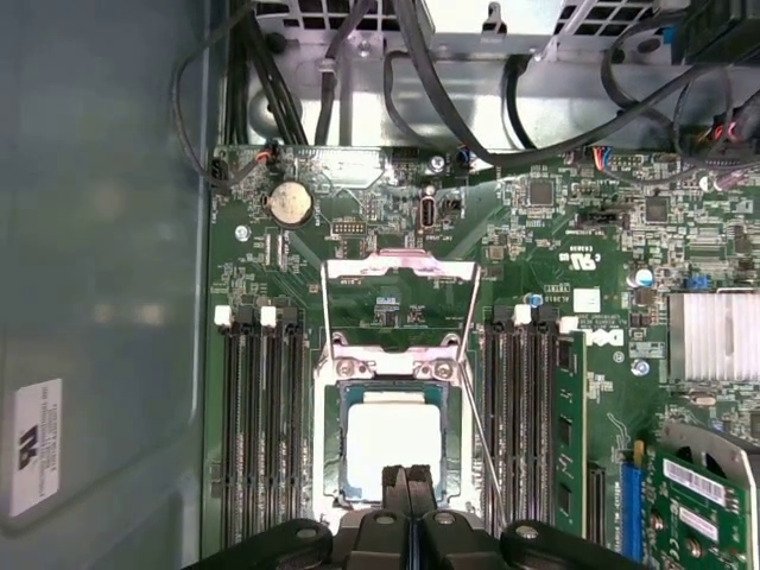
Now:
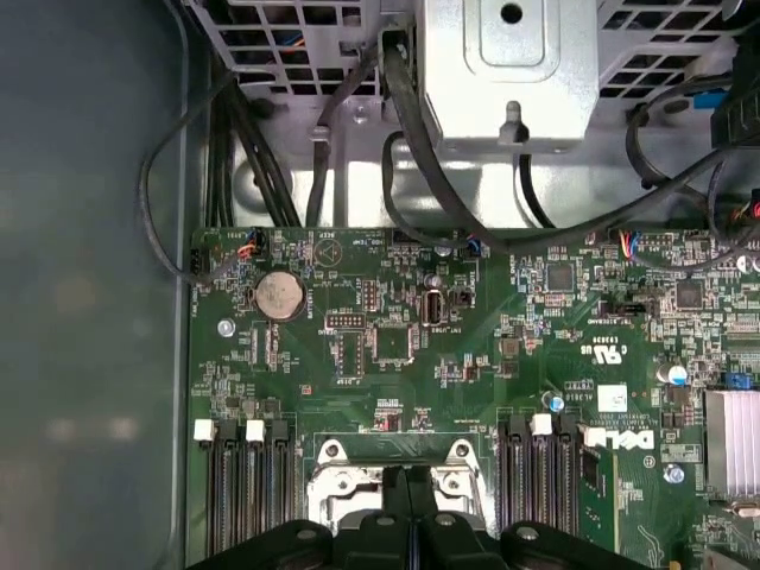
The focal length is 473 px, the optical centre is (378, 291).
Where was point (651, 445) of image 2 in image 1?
[620, 343]
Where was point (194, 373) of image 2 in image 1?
[213, 273]
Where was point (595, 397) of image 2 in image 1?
[571, 299]
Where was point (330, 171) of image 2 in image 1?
[336, 101]
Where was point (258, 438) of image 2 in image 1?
[271, 324]
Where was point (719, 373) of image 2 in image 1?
[681, 279]
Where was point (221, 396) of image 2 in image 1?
[237, 293]
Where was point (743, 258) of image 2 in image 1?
[706, 178]
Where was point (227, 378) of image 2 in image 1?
[243, 277]
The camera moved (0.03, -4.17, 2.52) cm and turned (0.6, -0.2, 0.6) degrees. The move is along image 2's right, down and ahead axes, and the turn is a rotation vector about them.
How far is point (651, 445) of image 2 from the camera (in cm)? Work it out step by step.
Same point in image 1: (620, 343)
Lens distortion: small
Corrected for the turn = (620, 343) rotated by (-0.6, 0.2, -0.6) degrees = (623, 346)
Shift in y = 346 - 445 = -99 px
Pixels from centre = 346 - 291 = 55 px
Depth = (focal length * move down - pixels from centre * move ahead) / shift = (473 * (-4.17) - 55 * 2.52) / (-99) = (-1972.41 - 138.6) / (-99) = -2111.01 / (-99) = 21.3 cm
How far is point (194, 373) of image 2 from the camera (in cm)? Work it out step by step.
Same point in image 1: (213, 273)
Lens distortion: small
Corrected for the turn = (213, 273) rotated by (-0.6, 0.2, -0.6) degrees = (215, 280)
Shift in y = 280 - 373 = -93 px
Pixels from centre = 280 - 291 = -11 px
Depth = (focal length * move down - pixels from centre * move ahead) / shift = (473 * (-4.17) - (-11) * 2.52) / (-93) = (-1972.41 - (-27.72)) / (-93) = -1944.69 / (-93) = 20.9 cm
